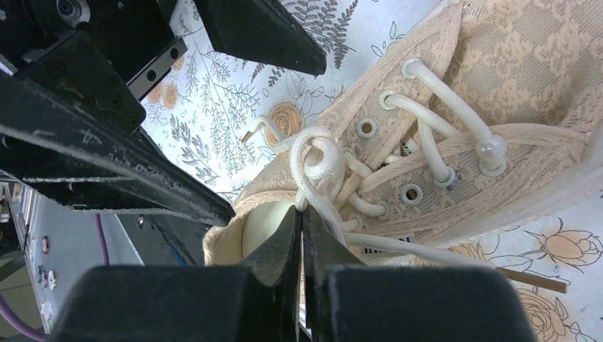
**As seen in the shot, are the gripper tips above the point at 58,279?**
Yes.

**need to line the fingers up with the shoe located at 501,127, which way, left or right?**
Right.

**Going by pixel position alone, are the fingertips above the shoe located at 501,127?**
No.

